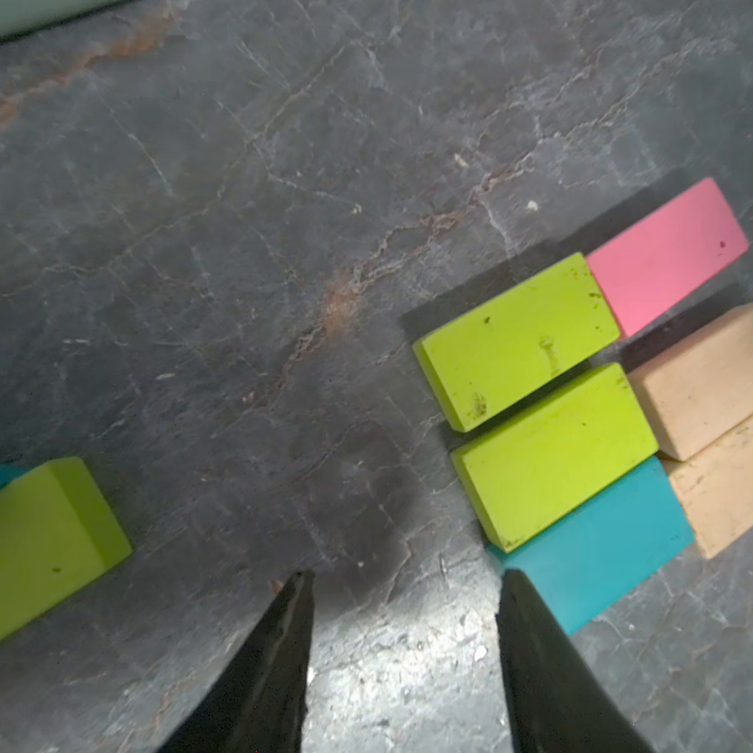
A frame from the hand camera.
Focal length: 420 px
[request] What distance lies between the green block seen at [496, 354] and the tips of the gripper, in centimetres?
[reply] 6.9 centimetres
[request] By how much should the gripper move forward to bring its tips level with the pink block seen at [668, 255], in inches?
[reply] 3.2 inches
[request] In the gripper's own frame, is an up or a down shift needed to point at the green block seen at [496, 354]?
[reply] up
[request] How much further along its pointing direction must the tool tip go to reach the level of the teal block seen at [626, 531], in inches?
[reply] 1.3 inches
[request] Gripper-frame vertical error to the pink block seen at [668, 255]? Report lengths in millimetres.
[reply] 55 millimetres up
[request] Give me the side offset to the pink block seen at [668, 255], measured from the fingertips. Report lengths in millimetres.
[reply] 90 millimetres to the right
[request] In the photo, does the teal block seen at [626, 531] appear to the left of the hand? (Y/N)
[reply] N
